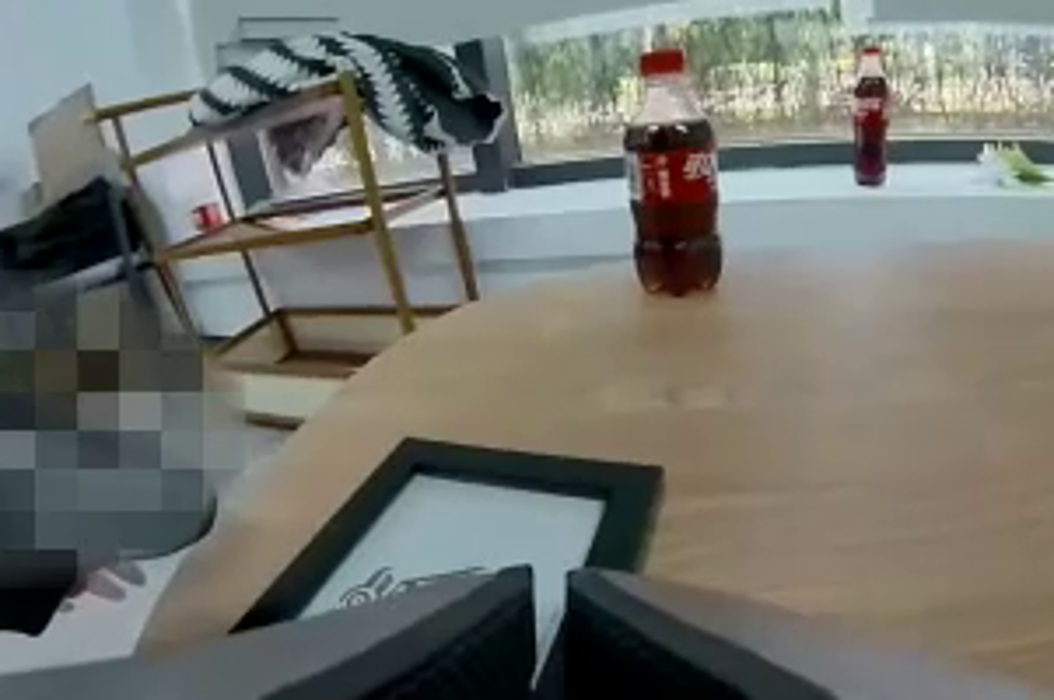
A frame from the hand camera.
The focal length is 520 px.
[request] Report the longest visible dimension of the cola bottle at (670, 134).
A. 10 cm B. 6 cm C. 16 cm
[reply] C
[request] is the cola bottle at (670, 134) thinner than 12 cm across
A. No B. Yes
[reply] B
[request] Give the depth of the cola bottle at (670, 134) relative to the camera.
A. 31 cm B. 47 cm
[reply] A
